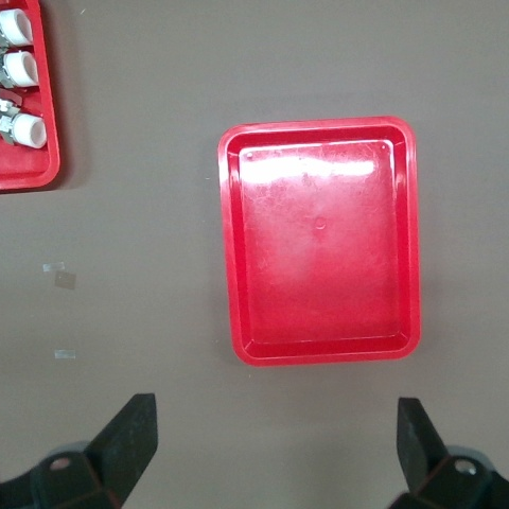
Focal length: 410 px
Question: In the real world, how wide is the tray @ 320,198? Roughly is fine.
Answer: 26 centimetres.

Question: Depth estimate for the tray @ 320,198, please. Roughly is fine.
Answer: 58 centimetres.

